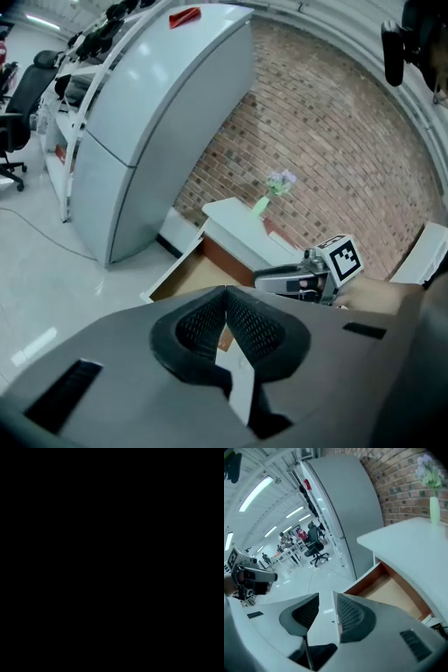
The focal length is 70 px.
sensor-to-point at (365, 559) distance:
81.6 centimeters.
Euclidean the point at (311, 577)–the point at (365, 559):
129.8 centimeters.
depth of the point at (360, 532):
64.4 centimeters.
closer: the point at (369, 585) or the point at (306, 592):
The point at (369, 585).
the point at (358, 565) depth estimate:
83.1 centimeters.
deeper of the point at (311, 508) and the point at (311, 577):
The point at (311, 577).
